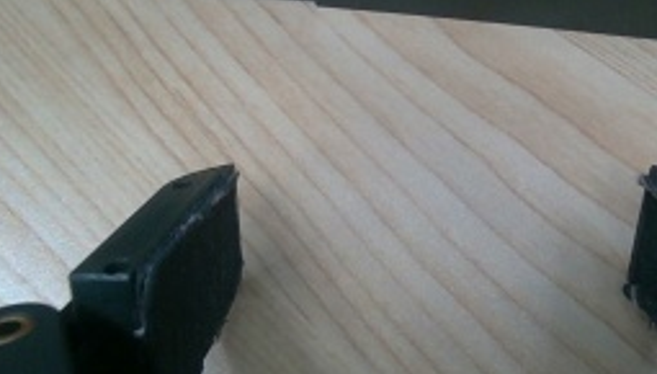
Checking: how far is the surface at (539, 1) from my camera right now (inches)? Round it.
5 inches
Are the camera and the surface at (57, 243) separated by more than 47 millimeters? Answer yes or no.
yes
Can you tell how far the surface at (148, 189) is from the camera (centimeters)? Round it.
12 centimeters
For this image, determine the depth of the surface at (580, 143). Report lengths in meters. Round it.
0.11 meters
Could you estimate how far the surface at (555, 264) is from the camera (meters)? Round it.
0.10 meters
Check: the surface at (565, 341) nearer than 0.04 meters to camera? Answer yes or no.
no
